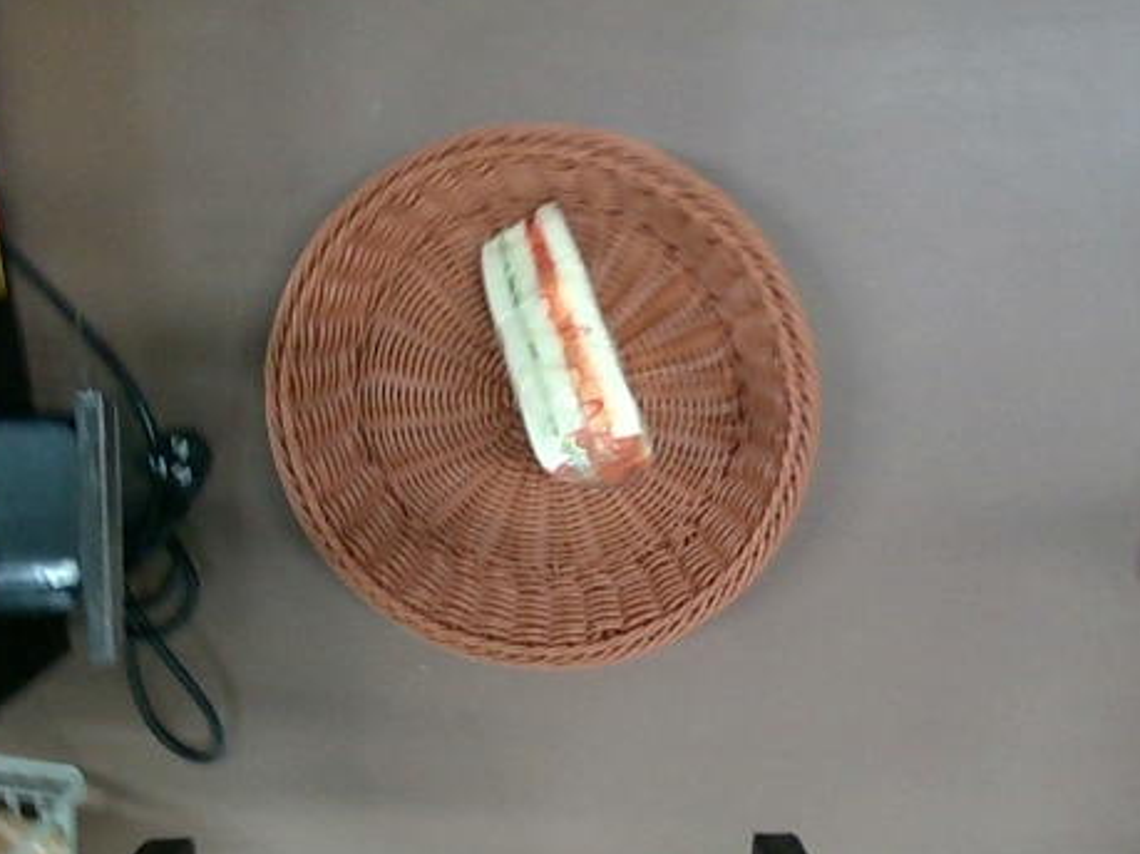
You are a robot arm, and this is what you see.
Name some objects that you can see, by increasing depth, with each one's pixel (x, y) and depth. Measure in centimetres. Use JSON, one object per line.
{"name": "wrapped sandwich", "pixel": [582, 418], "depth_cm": 44.8}
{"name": "round brown wicker basket", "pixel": [401, 453], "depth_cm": 55.7}

